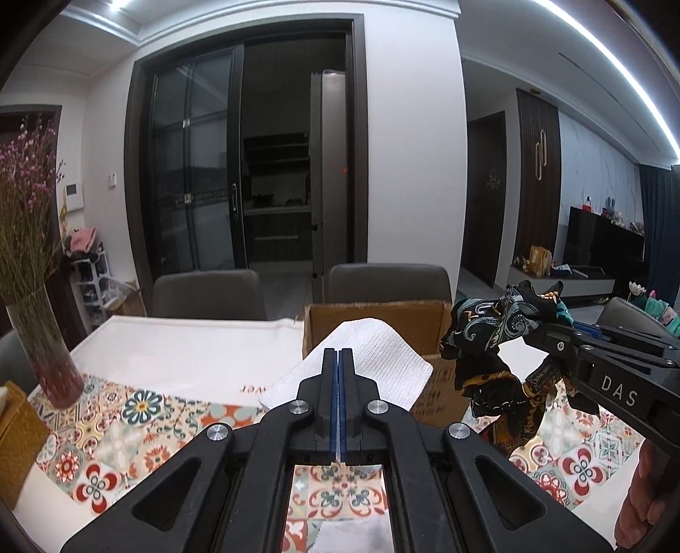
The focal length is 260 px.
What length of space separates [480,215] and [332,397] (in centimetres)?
357.0

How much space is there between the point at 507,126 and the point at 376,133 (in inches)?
80.84

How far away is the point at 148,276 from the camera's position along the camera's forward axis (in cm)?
153.4

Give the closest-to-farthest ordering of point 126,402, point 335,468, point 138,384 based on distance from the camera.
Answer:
point 335,468
point 126,402
point 138,384

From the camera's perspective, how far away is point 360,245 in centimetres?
146.4

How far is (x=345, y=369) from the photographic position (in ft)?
0.343

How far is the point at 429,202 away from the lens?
1.366m

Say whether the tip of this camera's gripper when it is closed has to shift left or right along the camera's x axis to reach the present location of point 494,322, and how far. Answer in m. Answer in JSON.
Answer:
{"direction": "right", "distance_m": 0.104}

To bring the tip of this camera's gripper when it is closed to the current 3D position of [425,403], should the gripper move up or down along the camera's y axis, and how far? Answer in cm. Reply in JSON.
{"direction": "down", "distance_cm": 11.6}

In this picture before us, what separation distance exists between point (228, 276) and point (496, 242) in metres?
2.984

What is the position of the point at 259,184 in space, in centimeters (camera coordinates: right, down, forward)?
(-109.8, -148.5, 339.9)

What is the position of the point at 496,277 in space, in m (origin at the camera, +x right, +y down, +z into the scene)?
(1.883, -0.140, 2.687)

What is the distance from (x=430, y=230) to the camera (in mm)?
1427

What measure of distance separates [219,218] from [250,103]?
2.491 metres

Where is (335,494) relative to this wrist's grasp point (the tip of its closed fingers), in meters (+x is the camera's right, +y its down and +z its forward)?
(-0.002, 0.222, 0.124)

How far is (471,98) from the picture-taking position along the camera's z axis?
2.336 meters

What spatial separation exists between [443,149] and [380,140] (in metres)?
0.369

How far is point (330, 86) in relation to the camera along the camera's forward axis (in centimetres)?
127.4

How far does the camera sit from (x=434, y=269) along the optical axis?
74.9 cm

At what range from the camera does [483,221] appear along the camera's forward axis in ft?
9.558

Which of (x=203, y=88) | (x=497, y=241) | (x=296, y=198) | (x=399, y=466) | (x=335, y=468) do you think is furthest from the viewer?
(x=296, y=198)

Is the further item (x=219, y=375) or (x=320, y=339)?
(x=219, y=375)

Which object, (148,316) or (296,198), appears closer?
(148,316)

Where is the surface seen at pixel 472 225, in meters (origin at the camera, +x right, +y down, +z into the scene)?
(1.872, -0.885, 3.190)

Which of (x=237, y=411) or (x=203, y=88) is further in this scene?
(x=203, y=88)

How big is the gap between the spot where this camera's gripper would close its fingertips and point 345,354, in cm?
1.4

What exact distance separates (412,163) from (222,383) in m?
1.366
